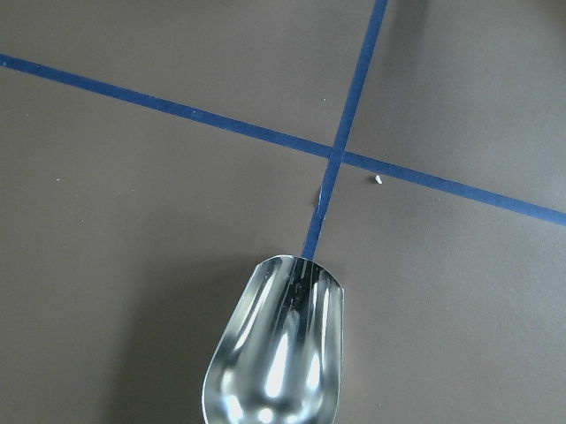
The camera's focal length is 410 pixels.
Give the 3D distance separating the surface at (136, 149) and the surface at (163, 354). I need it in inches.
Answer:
My estimate is 6.6 inches.
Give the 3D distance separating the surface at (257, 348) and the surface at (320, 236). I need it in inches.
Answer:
My estimate is 3.9 inches.
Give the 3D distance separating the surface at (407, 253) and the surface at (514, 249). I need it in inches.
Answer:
My estimate is 3.4 inches.
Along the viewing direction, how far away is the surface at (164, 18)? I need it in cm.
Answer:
The camera is 34.1 centimeters from the surface at (164, 18).
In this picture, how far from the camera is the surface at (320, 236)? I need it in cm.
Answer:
That's 33.4 centimeters.
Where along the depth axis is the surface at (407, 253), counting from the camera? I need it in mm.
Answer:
It's about 332 millimeters away.
